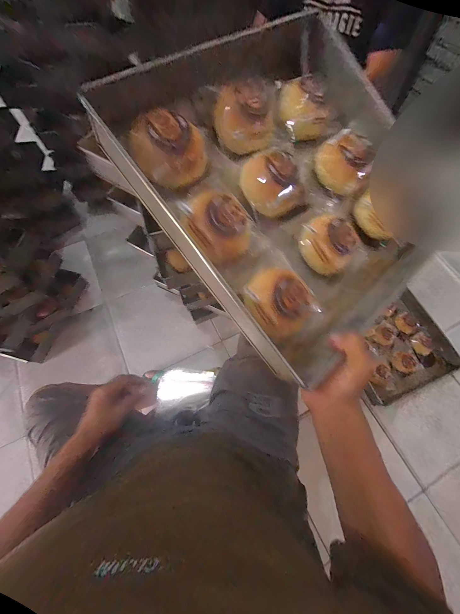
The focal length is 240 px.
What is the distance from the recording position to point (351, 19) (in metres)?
0.631

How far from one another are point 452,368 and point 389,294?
0.362m

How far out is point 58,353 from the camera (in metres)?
1.009

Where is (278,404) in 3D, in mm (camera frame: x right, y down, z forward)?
(96, 189, 460)

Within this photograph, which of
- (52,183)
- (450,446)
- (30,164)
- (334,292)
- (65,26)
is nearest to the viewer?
(334,292)

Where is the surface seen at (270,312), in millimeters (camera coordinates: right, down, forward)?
(52, 7, 300)

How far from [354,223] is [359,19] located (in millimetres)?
660

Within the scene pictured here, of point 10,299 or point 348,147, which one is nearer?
point 348,147

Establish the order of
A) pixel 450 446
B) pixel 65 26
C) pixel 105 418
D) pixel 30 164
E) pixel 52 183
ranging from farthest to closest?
1. pixel 52 183
2. pixel 30 164
3. pixel 450 446
4. pixel 65 26
5. pixel 105 418

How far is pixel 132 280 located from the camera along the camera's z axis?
1091 mm

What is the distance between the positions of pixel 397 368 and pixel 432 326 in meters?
0.247

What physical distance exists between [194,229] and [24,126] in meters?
1.176

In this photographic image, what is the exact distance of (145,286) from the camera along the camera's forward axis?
1.087 metres

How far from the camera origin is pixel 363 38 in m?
0.651

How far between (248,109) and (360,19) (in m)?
0.650

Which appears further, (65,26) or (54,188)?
(54,188)

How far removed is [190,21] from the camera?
97.3 centimetres

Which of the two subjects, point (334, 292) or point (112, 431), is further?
point (112, 431)

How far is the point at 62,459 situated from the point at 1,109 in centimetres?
120.6

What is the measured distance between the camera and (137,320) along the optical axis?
1091 mm

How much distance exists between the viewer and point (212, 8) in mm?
965

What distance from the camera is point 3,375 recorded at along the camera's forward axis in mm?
930

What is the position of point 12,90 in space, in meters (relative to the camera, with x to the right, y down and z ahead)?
(-0.763, -0.759, 0.825)
